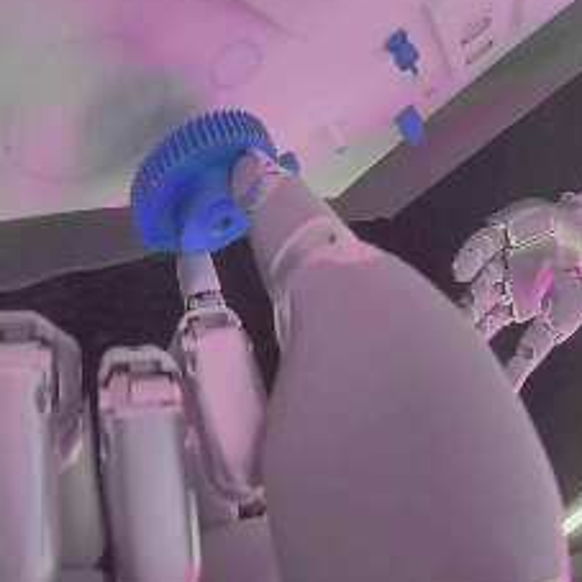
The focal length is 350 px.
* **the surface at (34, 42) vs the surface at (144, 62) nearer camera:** The surface at (34, 42).
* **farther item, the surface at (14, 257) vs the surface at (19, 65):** The surface at (14, 257).
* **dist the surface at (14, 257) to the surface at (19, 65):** 0.102 m.
